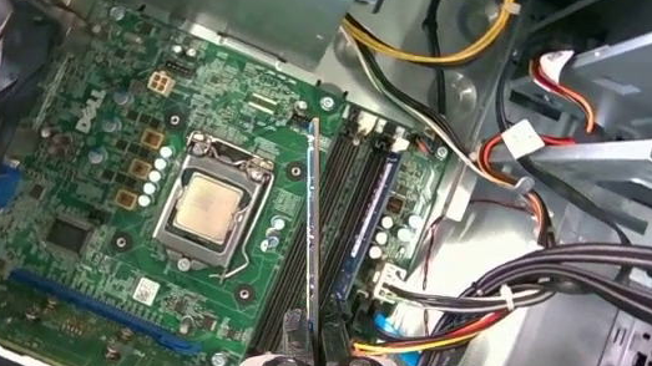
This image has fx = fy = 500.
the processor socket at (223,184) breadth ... 4.9 centimeters
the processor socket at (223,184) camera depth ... 27.7 centimeters
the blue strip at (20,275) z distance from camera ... 26.3 centimeters
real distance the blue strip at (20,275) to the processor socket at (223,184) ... 11.9 centimeters
